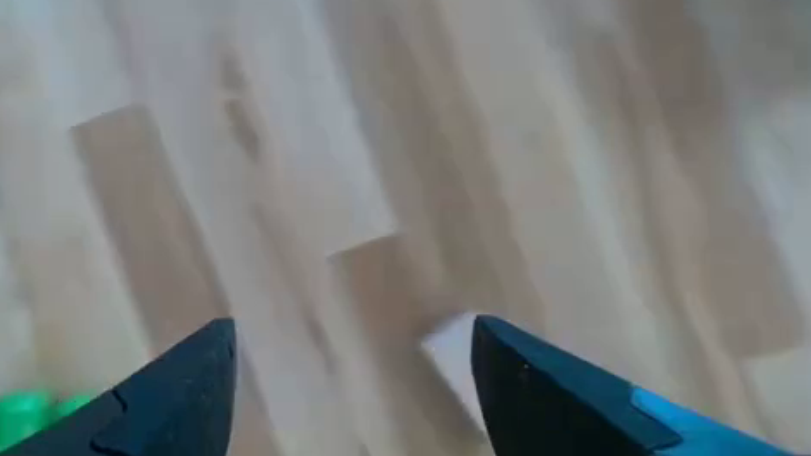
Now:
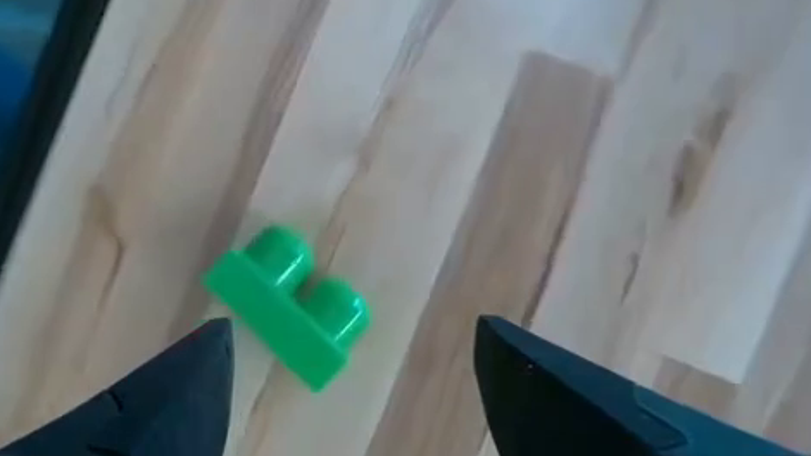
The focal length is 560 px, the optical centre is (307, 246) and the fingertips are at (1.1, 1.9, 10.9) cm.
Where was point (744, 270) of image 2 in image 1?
[333, 155]
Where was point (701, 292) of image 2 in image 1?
[318, 193]
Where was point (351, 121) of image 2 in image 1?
out of view
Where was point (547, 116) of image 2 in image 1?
[119, 162]
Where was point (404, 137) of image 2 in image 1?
[41, 263]
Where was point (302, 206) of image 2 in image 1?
[15, 365]
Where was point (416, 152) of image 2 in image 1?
[59, 267]
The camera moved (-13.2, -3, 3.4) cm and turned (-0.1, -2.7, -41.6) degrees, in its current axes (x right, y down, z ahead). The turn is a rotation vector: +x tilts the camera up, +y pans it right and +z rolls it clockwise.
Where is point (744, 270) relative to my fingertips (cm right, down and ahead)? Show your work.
Match in image 1: (333, 155)
Lens distortion: small
Corrected for the turn = (333, 155) rotated by (0.1, 2.7, 41.6) degrees = (412, 203)
Shift in x = 412 - 744 = -332 px
Pixels from centre = 412 - 307 = 105 px
Depth = (focal length * move right - pixels from centre * move ahead) / shift = (560 * (-13.2) - 105 * 3.4) / (-332) = (-7392 - 357) / (-332) = -7749 / (-332) = 23.3 cm
Right of the camera: about 18.4 cm
Down from the camera: about 1.0 cm
From the fingertips = (right, down, depth) - fingertips = (18.4, 1.0, 23.3) - (1.1, 1.9, 10.9) = (17.3, -0.9, 12.4) cm
Is that point where the fingertips would close? no
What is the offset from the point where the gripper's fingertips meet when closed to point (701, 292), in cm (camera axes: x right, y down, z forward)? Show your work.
Match in image 1: (318, 193)
Lens distortion: small
Corrected for the turn = (318, 193) rotated by (0.1, 2.7, 41.6) degrees = (375, 222)
Shift in x = 375 - 701 = -326 px
Pixels from centre = 375 - 307 = 68 px
Depth = (focal length * move right - pixels from centre * move ahead) / shift = (560 * (-13.2) - 68 * 3.4) / (-326) = (-7392 - 231.2) / (-326) = -7623.2 / (-326) = 23.4 cm
Right of the camera: about 16.7 cm
Down from the camera: about 1.9 cm
From the fingertips = (right, down, depth) - fingertips = (16.7, 1.9, 23.4) - (1.1, 1.9, 10.9) = (15.6, 0.0, 12.5) cm
Is that point where the fingertips would close? no
